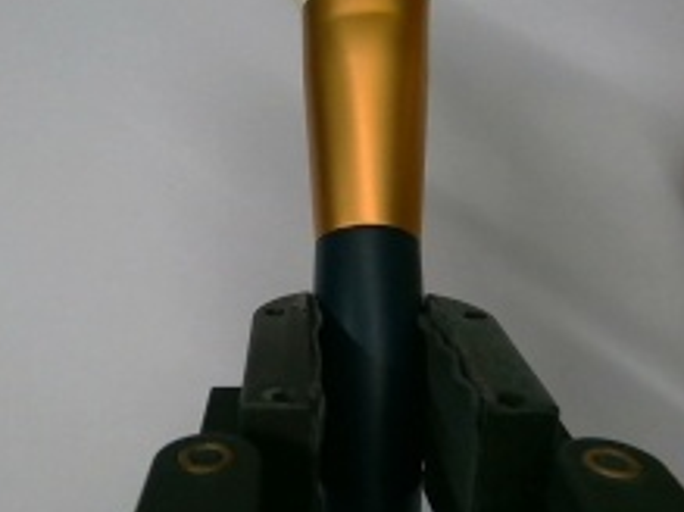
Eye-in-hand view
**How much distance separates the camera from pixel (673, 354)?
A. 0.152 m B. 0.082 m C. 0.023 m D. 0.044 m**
A

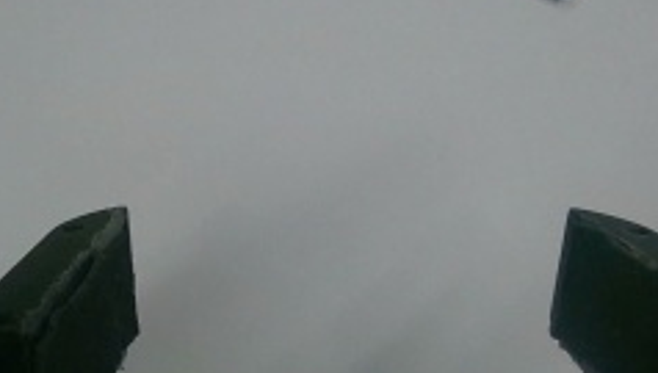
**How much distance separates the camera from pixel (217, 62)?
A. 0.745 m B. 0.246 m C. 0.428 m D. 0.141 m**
B

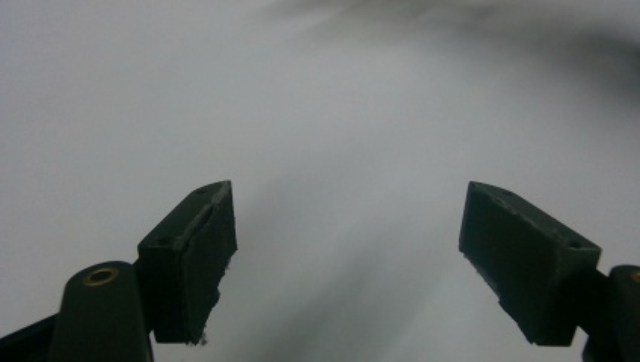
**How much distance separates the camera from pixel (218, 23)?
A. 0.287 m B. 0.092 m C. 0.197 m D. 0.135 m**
A

